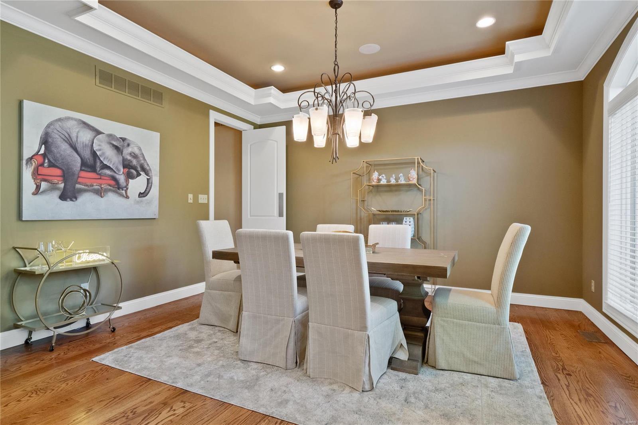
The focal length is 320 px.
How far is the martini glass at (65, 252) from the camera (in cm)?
268.8
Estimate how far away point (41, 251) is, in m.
2.575
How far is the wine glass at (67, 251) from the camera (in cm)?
268.8
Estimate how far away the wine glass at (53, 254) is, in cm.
273.7
